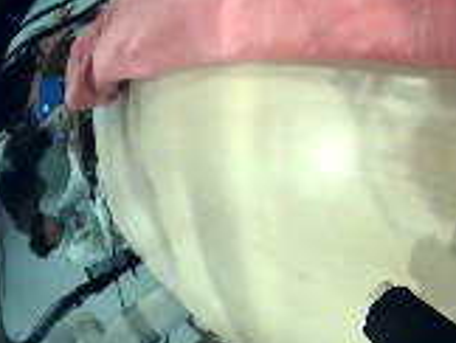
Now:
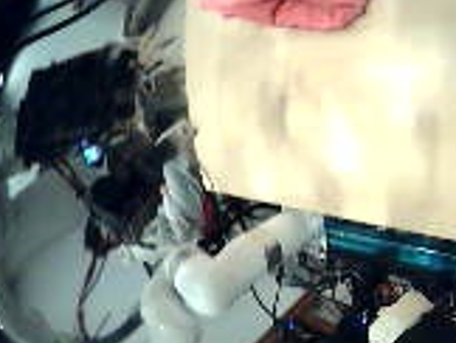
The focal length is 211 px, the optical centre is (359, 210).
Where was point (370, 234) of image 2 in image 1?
hidden
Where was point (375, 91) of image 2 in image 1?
[185, 230]
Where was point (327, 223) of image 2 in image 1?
hidden
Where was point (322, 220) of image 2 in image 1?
hidden
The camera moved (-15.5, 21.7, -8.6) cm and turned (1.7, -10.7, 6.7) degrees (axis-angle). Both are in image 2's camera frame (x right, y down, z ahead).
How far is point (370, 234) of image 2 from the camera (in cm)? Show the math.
Same point in image 1: hidden, so can't triangulate
Depth ~ 45.8 cm
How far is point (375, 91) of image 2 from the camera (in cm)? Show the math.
Same point in image 1: (185, 230)
Lens distortion: too large to triangulate
Depth ~ 28.3 cm
